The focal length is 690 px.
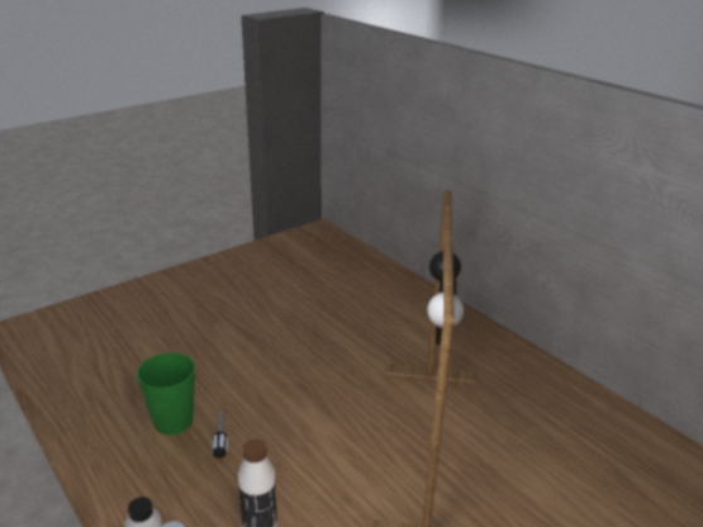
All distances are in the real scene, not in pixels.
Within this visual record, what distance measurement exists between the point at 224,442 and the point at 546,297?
633 mm

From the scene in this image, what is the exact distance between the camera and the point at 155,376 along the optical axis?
1.112 m

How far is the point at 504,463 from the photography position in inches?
42.02

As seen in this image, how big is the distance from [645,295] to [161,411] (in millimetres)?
785

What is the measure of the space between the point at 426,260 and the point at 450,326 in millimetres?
770

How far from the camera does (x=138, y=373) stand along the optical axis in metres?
1.066

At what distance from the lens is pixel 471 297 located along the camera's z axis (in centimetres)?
144.2

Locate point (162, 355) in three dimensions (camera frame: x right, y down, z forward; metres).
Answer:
(-0.306, 0.149, 1.108)

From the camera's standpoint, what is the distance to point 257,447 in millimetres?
875

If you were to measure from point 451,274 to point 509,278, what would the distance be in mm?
529

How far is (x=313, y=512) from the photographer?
973 millimetres

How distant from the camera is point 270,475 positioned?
0.887 metres

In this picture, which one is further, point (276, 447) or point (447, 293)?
point (276, 447)

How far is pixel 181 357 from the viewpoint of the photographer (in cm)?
111.0

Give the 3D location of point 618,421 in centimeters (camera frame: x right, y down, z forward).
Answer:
(44.1, 26.1, 115.7)

